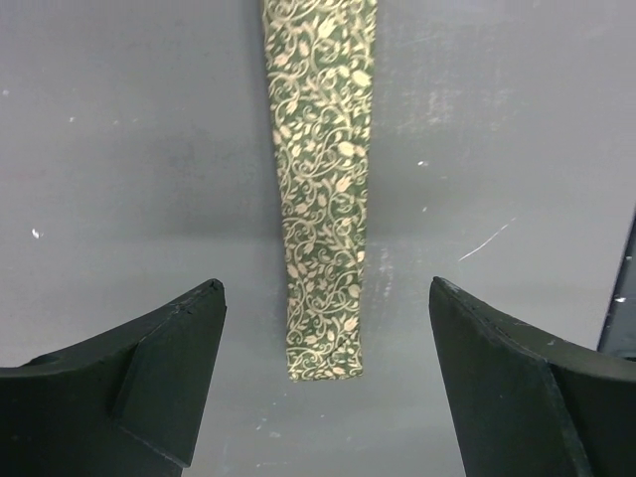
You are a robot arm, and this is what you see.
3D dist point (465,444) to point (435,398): 0.116 m.
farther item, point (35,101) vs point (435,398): Point (435,398).
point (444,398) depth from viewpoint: 0.219 m.
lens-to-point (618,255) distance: 0.188 m.
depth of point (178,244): 0.186 m.
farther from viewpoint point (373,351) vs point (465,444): Point (373,351).
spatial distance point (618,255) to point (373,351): 0.130 m.
